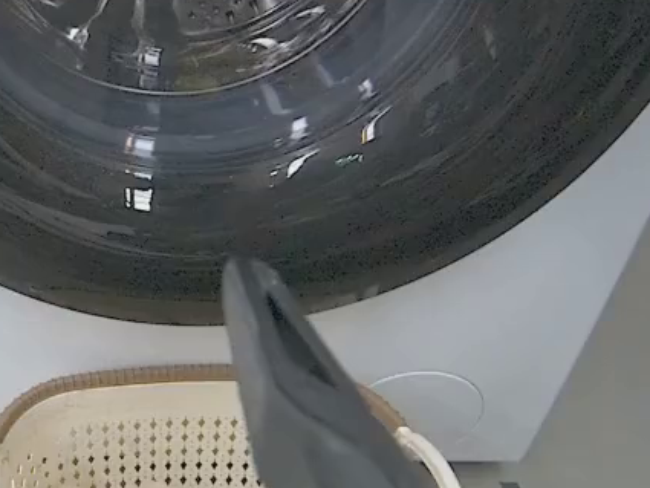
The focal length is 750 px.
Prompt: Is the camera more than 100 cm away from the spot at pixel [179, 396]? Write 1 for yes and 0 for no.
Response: 0

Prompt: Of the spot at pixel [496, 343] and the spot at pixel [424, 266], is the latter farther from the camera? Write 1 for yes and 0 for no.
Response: 0

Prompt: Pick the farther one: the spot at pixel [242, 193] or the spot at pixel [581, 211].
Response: the spot at pixel [581, 211]

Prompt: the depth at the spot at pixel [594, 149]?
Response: around 45.1 cm

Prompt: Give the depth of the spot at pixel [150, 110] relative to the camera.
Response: around 46.8 cm

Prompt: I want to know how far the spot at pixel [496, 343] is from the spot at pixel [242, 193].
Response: around 25.2 cm

